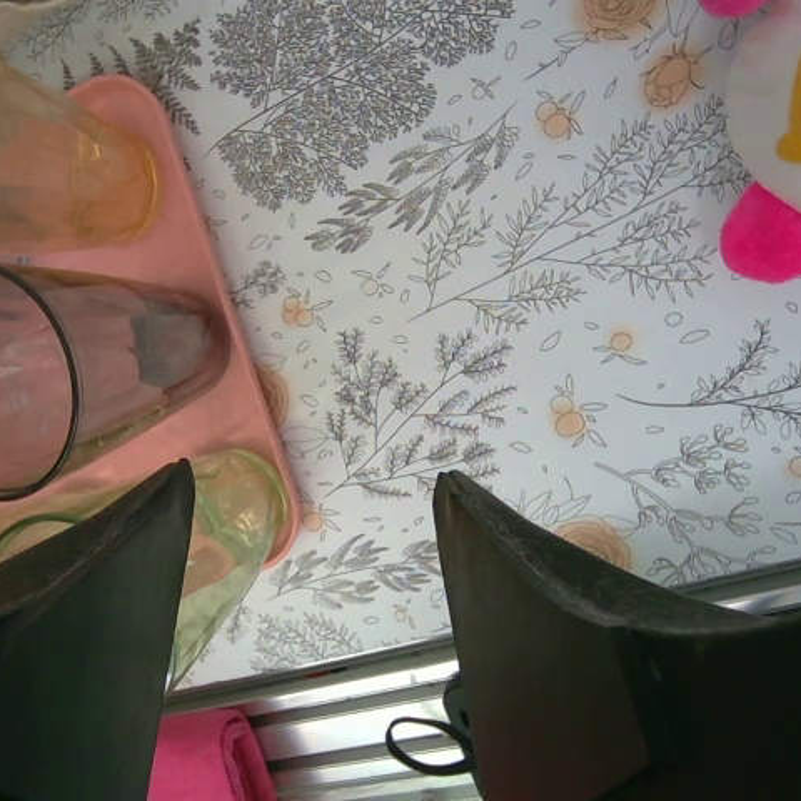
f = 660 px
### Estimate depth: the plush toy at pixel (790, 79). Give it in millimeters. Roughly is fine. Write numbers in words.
two hundred five millimetres

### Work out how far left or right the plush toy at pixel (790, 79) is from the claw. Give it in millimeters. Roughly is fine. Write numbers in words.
one hundred forty-nine millimetres to the right

